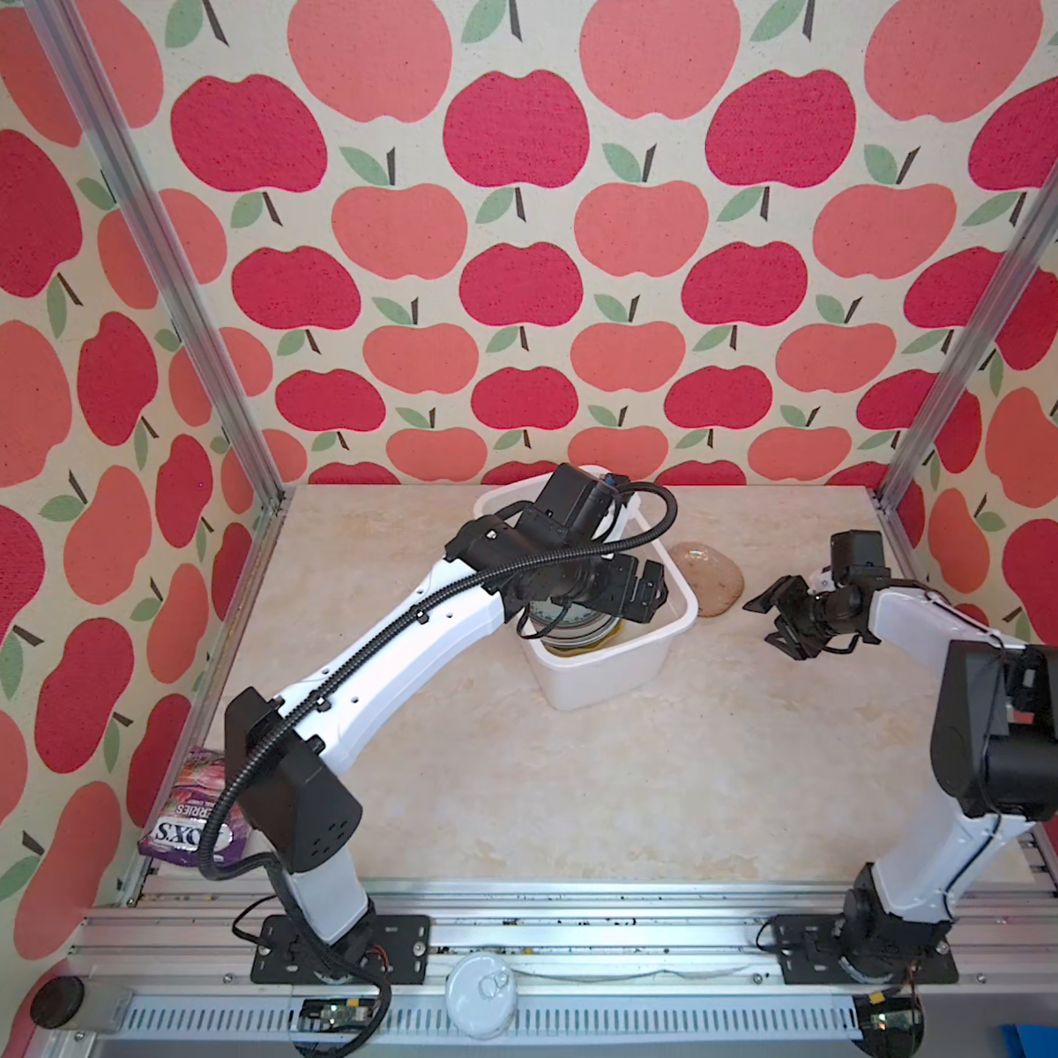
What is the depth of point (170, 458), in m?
0.947
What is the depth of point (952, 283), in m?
0.957
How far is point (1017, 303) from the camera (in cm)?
94.2
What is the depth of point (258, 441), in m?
1.176
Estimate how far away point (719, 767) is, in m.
0.902
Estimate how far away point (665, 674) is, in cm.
98.6
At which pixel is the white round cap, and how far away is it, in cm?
(481, 987), 68.2 cm
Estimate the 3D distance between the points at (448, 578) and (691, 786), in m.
0.548
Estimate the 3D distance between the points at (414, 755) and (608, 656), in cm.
32.5
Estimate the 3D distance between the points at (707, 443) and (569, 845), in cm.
73.6
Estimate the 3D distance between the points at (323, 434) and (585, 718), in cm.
68.8
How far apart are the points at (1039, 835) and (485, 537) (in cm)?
89.8
